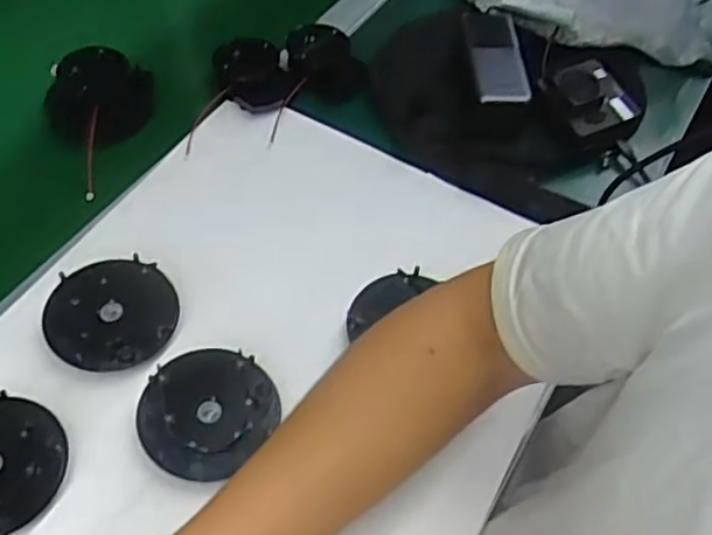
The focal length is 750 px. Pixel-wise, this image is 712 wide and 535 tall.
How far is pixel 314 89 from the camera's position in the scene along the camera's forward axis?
71.7 centimetres

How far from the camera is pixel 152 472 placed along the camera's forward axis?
49.4cm

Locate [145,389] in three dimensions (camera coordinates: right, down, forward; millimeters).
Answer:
(-146, 85, 521)

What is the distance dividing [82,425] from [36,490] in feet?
0.157

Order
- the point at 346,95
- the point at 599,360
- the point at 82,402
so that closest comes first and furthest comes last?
the point at 599,360
the point at 82,402
the point at 346,95

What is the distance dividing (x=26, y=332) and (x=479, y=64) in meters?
0.457

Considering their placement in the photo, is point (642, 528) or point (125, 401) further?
point (125, 401)

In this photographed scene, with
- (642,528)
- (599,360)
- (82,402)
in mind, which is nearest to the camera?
(642,528)

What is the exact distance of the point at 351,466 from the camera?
41.8cm

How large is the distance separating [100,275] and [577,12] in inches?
21.14

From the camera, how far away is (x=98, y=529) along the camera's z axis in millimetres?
472

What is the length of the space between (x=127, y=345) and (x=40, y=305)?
0.073m

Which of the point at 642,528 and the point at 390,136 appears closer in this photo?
the point at 642,528

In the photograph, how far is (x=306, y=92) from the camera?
71.5cm

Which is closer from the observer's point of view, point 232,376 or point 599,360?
point 599,360

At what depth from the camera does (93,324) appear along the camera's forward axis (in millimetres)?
548

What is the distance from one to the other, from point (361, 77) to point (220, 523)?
0.471 m

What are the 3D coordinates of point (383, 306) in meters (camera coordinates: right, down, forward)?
(0.021, 0.030, 0.580)

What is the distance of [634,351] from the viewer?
0.375 meters

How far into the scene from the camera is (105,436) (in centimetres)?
50.3

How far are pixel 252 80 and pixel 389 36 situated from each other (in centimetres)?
16.5

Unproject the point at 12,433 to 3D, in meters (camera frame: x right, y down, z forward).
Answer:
(-0.225, 0.109, 0.493)

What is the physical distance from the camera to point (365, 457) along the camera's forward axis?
0.419m
